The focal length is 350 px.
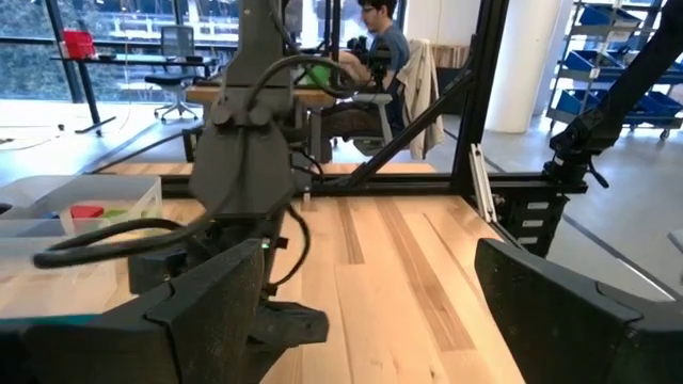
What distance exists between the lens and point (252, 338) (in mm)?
228

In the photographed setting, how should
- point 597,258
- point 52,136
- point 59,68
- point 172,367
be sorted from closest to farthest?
1. point 172,367
2. point 597,258
3. point 52,136
4. point 59,68

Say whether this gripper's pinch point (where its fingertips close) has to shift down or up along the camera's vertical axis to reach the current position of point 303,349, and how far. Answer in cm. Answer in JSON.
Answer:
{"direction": "down", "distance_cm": 13.5}

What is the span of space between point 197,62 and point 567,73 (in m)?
4.310

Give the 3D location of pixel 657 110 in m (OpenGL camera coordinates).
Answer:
(3.980, 1.074, -4.331)

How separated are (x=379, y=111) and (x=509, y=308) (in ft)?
6.487

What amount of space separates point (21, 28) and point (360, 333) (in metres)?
5.300

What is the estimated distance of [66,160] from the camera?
9.929ft

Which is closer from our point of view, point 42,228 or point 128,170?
point 42,228

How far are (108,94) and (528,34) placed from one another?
4.803m

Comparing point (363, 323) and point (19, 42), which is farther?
point (19, 42)

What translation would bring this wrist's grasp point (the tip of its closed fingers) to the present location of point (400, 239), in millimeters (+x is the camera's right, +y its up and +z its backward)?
(79, -50, -430)

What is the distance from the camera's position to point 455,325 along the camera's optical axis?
1.248ft

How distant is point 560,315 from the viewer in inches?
2.83

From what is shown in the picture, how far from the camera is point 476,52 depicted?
0.587 m

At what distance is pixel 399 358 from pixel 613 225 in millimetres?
2768

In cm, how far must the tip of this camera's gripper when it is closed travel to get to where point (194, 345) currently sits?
5.9

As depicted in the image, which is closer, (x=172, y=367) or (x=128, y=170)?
(x=172, y=367)

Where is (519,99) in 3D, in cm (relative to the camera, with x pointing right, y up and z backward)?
(196.4, 106.9, -384.4)

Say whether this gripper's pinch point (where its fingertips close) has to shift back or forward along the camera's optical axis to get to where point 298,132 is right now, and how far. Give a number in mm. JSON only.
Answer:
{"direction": "forward", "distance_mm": 171}

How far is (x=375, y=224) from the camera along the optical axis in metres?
0.579

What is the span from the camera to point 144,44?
3880mm

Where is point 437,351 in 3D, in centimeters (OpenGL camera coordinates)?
(9.4, -15.8, -34.8)

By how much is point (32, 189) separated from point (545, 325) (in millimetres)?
680

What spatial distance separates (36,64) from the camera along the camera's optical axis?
3921mm

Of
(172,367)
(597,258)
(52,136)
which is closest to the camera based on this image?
(172,367)

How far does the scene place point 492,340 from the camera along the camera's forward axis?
0.362m
